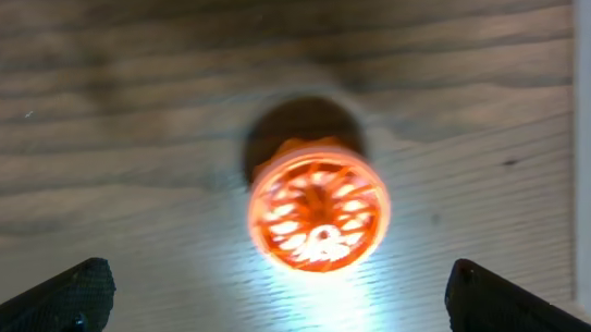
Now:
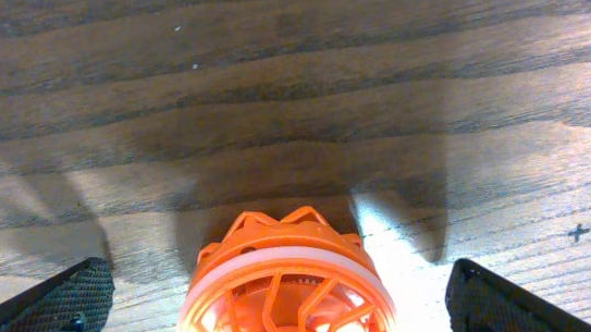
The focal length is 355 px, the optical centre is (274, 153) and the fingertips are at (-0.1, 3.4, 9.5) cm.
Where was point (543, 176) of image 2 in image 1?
[485, 121]
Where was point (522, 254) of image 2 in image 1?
[472, 178]
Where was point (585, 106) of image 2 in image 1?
[508, 73]
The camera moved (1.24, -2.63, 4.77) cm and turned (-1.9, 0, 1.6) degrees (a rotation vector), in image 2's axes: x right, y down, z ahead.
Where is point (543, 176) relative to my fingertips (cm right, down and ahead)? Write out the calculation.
In image 1: (485, 121)
Lens distortion: small
With the camera's turn undone = (485, 121) rotated by (1.9, 0, -1.6) degrees = (485, 103)
Disparity in y = 103 - 176 = -73 px
Pixels from centre = 103 - 153 = -50 px
Depth = (focal length * move down - pixels from centre * move ahead) / disparity = (355 * (-2.63) - (-50) * 4.77) / (-73) = (-933.65 - (-238.5)) / (-73) = -695.15 / (-73) = 9.5 cm
Right of the camera = (x - centre x) * depth / focal length = (543 - 274) * 9.5 / 355 = 7.2 cm
Down from the camera = (y - centre y) * depth / focal length = (176 - 153) * 9.5 / 355 = 0.6 cm
From the fingertips = (right, down, depth) - fingertips = (7.2, 0.6, 9.5) - (-0.1, 3.4, 9.5) = (7.3, -2.8, 0.0) cm
Between the fingers? no
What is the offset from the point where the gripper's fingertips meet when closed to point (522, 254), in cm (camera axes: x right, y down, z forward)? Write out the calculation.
In image 1: (472, 178)
Lens distortion: small
With the camera's turn undone = (472, 178) rotated by (1.9, 0, -1.6) degrees = (472, 161)
Disparity in y = 161 - 254 = -93 px
Pixels from centre = 161 - 153 = 8 px
Depth = (focal length * move down - pixels from centre * move ahead) / disparity = (355 * (-2.63) - 8 * 4.77) / (-93) = (-933.65 - 38.16) / (-93) = -971.81 / (-93) = 10.4 cm
Right of the camera ~ 7.4 cm
Down from the camera ~ 3.0 cm
From the fingertips = (right, down, depth) - fingertips = (7.4, 3.0, 10.4) - (-0.1, 3.4, 9.5) = (7.5, -0.4, 0.9) cm
Between the fingers? no
